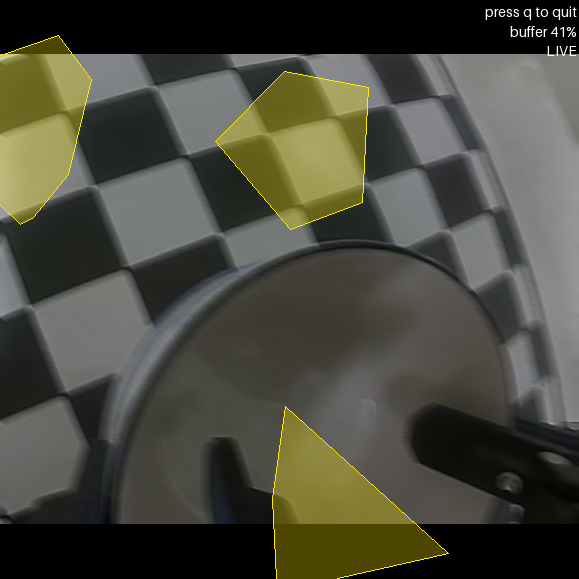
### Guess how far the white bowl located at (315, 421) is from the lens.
15.9 centimetres

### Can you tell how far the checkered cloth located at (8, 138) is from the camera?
17.4 centimetres

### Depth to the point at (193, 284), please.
19.9 centimetres

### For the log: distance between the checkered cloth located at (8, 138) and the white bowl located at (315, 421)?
16.2 centimetres

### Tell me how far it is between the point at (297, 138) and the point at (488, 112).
15.8 centimetres

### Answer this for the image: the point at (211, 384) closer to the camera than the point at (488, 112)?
yep

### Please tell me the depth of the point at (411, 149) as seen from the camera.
26.3 centimetres

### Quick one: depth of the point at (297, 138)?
23.1 centimetres

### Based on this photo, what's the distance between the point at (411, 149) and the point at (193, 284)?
14.7 centimetres

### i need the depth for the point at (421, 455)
15.9 centimetres

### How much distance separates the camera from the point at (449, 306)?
15.3 centimetres

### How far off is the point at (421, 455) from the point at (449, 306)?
5.0 centimetres

